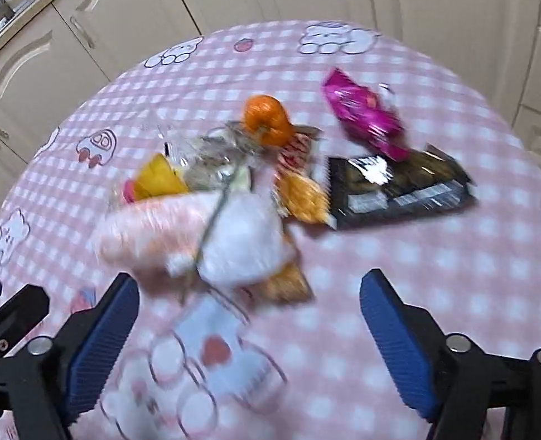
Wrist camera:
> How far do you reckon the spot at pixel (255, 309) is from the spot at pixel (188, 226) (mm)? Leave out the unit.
64
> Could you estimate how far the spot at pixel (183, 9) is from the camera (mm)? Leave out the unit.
1142
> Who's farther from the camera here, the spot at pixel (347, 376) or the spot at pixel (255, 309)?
spot at pixel (255, 309)
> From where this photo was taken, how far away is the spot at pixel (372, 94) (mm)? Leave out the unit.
214
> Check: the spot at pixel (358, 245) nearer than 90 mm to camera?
no
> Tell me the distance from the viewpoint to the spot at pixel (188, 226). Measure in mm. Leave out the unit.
198
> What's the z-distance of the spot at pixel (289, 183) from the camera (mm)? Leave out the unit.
217
